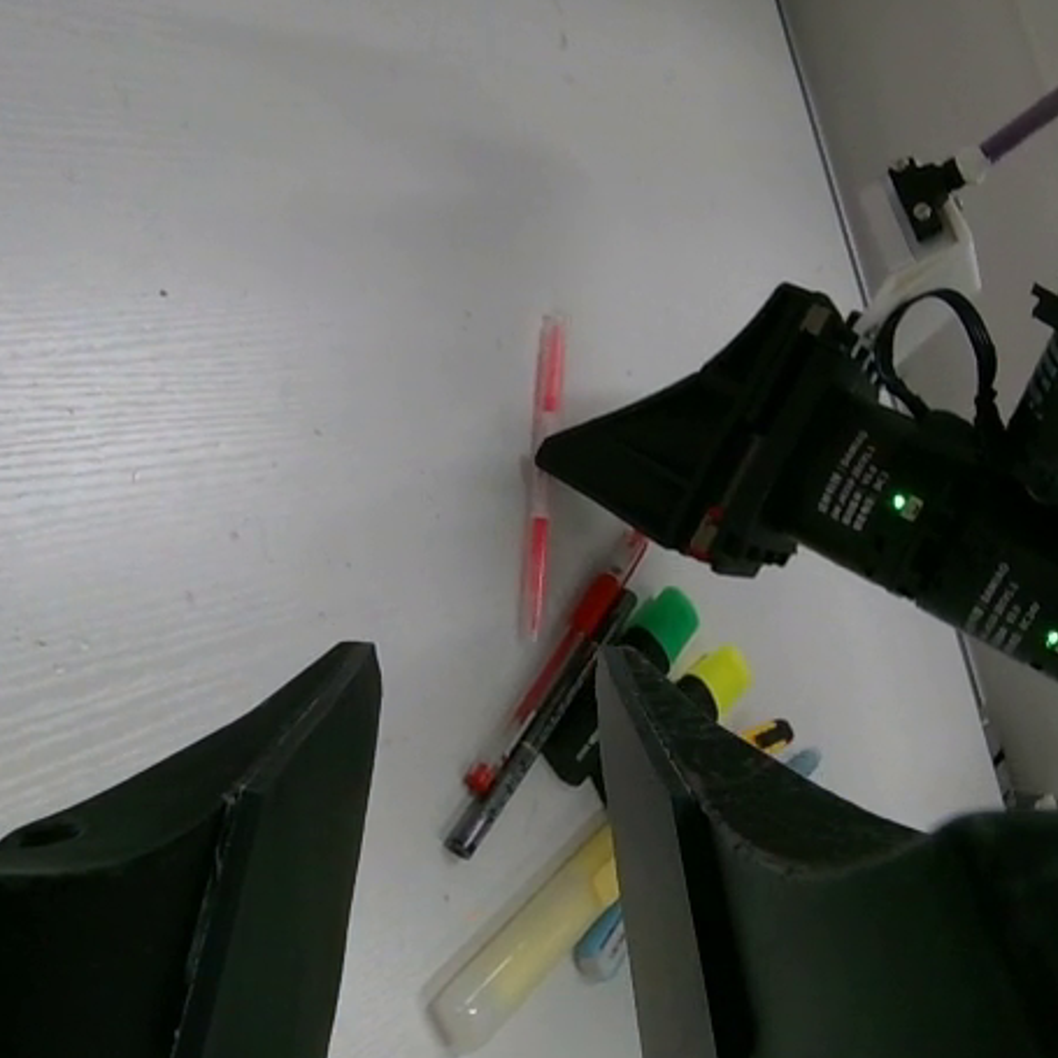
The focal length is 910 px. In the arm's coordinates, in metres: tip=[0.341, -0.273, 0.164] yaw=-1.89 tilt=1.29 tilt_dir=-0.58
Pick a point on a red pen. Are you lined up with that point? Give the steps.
Red pen: pixel (552, 333)
Spot straight below the gripper: (145, 737)
Offset right in the image ≈ 0.157 m
Offset up in the image ≈ 0.189 m
Image right, in the arm's axes = (cos(yaw), sin(yaw)) = (cos(-1.89), sin(-1.89)) = (-0.314, -0.949)
Image up, in the arm's axes = (-sin(yaw), cos(yaw)) = (0.949, -0.314)
Move = offset right * image right + offset up * image up = 0.157 * (-0.314, -0.949) + 0.189 * (0.949, -0.314) = (0.130, -0.208) m
New position = tip + move = (0.341, -0.273) + (0.130, -0.208) = (0.471, -0.481) m
Length of the move = sqrt(0.130^2 + (-0.208)^2) = 0.245 m
Lined up (within 0.02 m)? 0.245 >= 0.02, so no
